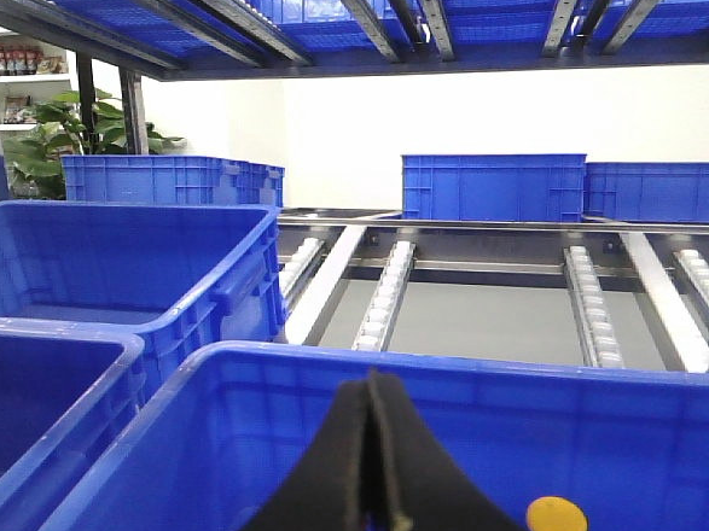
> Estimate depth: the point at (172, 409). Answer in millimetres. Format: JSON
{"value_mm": 412}
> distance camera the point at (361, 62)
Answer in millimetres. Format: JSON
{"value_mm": 2042}
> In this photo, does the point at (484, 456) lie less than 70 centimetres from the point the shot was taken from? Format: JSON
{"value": true}
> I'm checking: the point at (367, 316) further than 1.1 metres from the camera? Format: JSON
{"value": false}
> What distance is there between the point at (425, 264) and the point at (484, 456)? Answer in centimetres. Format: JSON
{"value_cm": 68.8}
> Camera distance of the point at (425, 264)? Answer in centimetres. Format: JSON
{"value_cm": 112.1}
